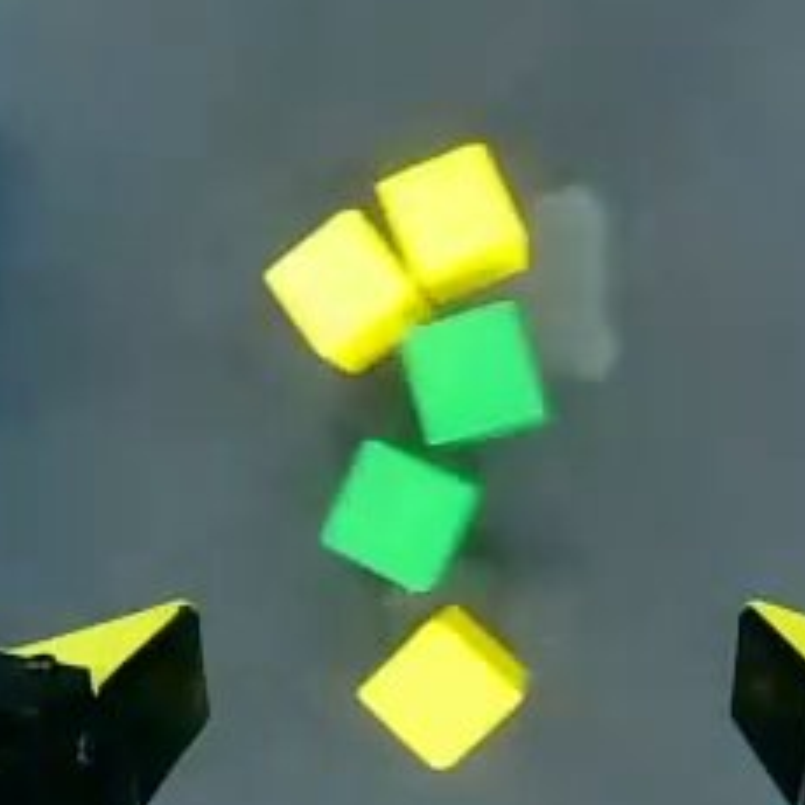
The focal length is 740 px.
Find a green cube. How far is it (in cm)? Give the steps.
Position in the image: (477, 383)
Edges: (456, 317), (490, 435)
Size in the image = sqrt((490 - 456)**2 + (435 - 317)**2) = 123 px
True size ~ 3.0 cm
Distance from the camera = focal length * true size / size in the image = 740 * 3.0 / 123 = 18.0 cm
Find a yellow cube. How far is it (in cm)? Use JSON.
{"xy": [453, 680], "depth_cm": 16.3}
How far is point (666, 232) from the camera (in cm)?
21.1
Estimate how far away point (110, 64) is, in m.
0.241
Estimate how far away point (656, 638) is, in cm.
19.1
